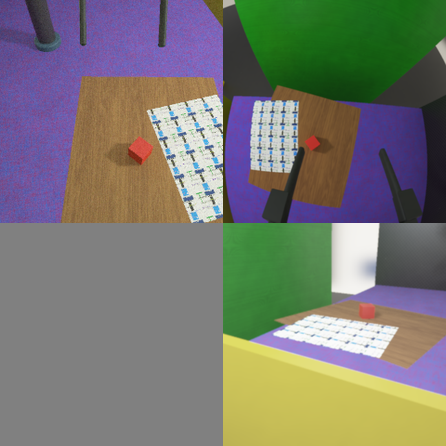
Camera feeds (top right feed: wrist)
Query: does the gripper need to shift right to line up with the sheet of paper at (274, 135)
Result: no
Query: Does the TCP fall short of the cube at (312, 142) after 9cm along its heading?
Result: yes
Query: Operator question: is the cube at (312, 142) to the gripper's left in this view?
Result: yes
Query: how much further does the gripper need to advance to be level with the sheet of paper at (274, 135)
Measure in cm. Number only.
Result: 23.2
